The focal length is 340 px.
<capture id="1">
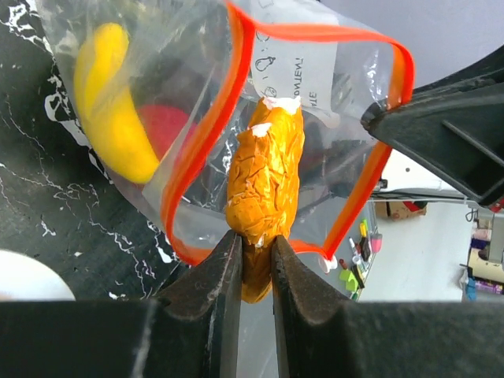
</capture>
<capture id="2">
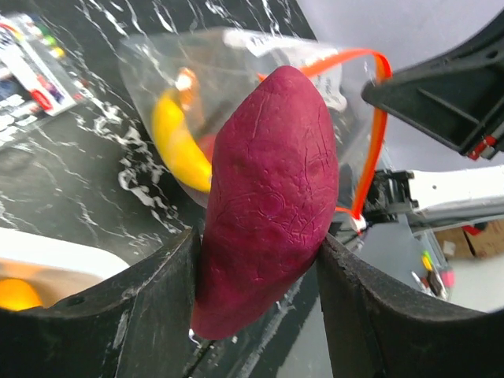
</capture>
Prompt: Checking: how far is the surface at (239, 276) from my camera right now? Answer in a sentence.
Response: The camera is 122 mm from the surface at (239, 276).

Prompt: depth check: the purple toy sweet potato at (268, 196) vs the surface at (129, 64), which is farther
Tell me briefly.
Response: the surface at (129, 64)

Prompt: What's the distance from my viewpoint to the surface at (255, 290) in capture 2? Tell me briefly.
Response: Depth: 123 mm.

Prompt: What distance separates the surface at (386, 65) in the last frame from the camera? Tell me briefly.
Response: Estimated at 238 mm.

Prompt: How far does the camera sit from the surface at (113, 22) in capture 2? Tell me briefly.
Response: Looks like 405 mm.

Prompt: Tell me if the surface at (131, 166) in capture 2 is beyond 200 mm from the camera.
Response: Yes

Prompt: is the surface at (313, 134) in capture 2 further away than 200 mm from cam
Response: No

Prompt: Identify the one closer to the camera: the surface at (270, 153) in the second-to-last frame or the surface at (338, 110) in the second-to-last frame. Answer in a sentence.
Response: The surface at (270, 153) in the second-to-last frame is the nearer one.

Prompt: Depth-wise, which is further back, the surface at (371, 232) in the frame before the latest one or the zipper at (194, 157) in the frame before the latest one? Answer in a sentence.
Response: The surface at (371, 232) in the frame before the latest one is more distant.

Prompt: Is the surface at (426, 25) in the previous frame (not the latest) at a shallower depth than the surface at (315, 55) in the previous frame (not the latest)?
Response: No

